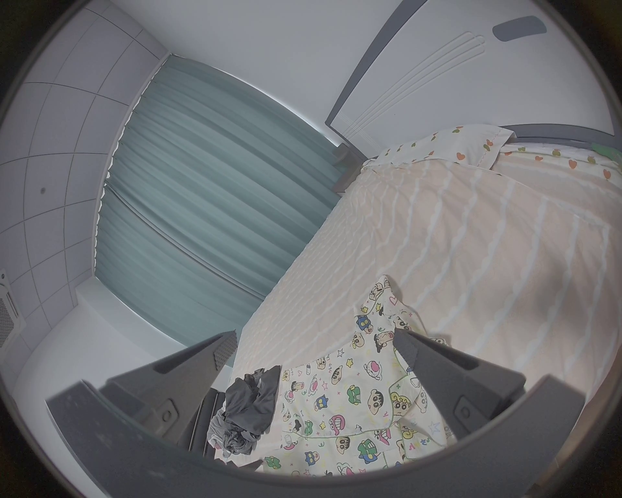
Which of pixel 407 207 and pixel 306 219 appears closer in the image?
pixel 407 207

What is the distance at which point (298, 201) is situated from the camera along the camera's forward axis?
61.23 inches

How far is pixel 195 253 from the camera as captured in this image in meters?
1.568

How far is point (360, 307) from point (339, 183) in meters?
1.258

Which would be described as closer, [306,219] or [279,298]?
[279,298]

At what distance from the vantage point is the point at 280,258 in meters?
1.725

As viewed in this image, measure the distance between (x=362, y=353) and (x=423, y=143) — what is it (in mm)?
683

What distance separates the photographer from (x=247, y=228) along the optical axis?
1.572 m

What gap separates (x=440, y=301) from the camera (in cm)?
27.8

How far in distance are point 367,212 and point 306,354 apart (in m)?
0.588

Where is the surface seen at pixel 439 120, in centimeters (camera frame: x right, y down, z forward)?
(45.1, -44.8, 39.7)

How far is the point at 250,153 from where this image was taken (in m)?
1.345

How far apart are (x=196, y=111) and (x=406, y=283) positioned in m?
2.055

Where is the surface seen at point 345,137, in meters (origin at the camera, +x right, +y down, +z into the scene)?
(0.259, -0.823, 1.087)

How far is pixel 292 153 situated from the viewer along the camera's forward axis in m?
1.408

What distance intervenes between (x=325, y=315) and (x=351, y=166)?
1.289m

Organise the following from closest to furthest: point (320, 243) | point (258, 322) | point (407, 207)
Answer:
point (407, 207)
point (320, 243)
point (258, 322)

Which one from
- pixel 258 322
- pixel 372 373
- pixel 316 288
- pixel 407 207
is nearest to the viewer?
pixel 372 373

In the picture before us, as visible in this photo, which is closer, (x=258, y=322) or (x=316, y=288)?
(x=316, y=288)

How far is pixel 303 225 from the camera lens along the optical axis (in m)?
1.637

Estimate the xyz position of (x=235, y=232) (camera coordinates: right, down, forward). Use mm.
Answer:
(-741, -168, 1568)

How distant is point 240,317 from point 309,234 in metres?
1.369

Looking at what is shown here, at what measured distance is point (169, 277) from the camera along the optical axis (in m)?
1.635
